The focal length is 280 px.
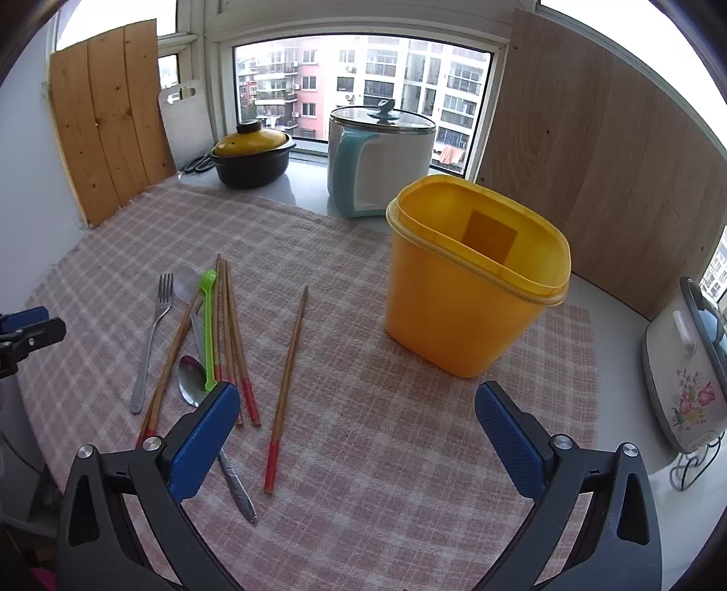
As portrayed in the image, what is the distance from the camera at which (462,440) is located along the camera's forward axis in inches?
8.48

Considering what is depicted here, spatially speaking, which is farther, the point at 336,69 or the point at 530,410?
the point at 336,69

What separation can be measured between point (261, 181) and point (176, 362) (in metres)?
0.376

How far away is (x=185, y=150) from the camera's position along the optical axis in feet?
1.770

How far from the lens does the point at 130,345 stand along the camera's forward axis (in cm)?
24.5

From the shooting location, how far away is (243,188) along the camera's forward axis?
480 mm

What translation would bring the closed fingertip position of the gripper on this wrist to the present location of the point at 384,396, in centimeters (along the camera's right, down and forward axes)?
(2.2, 4.9, 11.3)

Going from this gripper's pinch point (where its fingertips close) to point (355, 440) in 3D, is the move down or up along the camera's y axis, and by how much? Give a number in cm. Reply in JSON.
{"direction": "down", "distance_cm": 7.9}

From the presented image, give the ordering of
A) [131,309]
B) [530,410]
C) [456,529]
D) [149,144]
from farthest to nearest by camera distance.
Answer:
[149,144]
[131,309]
[530,410]
[456,529]

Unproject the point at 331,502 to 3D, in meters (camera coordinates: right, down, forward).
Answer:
(-0.021, 0.156, 0.177)

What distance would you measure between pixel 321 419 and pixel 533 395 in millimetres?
219

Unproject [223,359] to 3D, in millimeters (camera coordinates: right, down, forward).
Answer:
(-134, 57, 252)

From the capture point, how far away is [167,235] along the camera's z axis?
37.7 centimetres

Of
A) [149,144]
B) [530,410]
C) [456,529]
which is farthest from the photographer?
[149,144]

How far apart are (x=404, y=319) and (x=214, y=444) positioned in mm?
192

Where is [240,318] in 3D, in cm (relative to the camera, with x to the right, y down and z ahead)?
(-12.8, 1.8, 28.6)

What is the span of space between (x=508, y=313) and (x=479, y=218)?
0.118 m

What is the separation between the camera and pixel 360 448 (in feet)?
0.687

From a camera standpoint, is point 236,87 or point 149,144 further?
point 236,87

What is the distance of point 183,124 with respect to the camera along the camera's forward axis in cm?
49.7

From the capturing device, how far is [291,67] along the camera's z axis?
1.562 feet

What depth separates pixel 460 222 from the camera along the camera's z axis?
256 mm

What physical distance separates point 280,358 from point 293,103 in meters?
0.626

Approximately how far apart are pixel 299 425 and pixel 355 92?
0.625 m

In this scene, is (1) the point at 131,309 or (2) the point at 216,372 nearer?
(2) the point at 216,372

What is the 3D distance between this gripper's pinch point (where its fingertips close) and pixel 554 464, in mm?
93

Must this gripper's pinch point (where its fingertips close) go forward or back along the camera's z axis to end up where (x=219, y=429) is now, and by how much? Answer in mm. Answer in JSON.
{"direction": "back", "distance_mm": 42}
